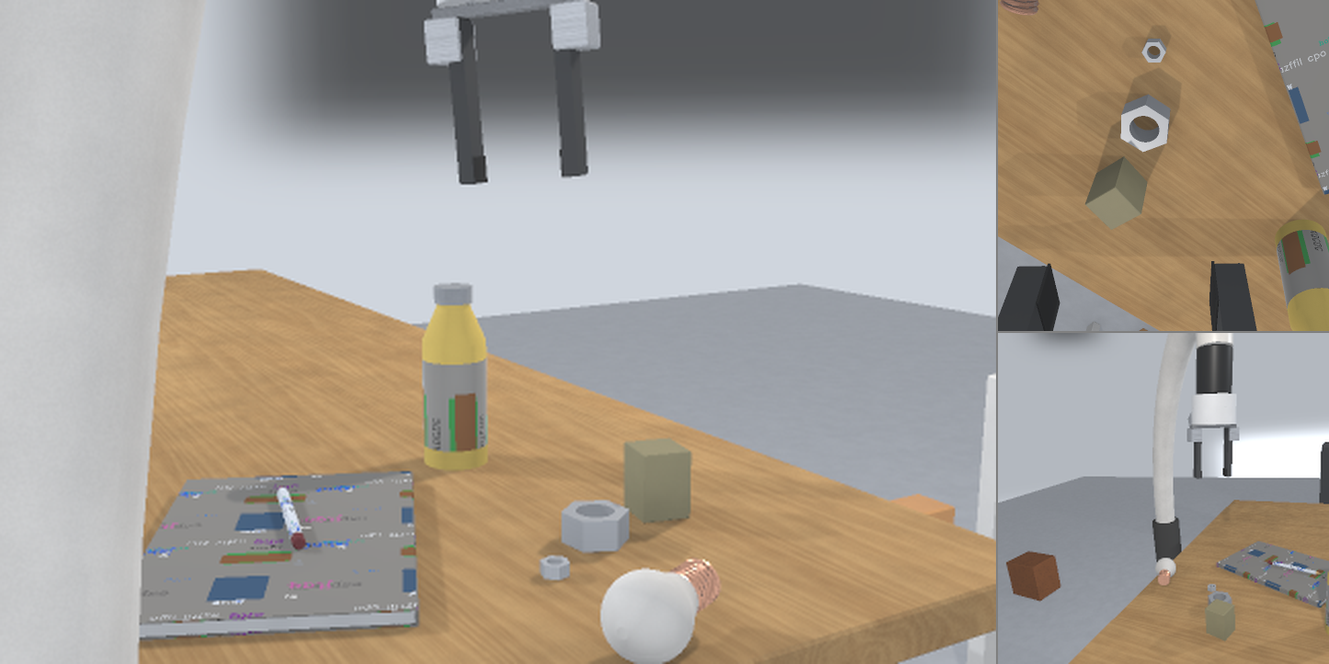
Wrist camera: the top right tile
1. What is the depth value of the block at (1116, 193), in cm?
36.1
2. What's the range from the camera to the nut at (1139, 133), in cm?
37.1
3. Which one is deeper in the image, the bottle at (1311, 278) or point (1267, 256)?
point (1267, 256)
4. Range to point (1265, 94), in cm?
35.1
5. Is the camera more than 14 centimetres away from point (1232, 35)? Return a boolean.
true
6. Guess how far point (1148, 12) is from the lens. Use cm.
32.2
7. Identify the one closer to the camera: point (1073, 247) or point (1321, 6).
point (1321, 6)
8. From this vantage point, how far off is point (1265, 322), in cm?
51.5
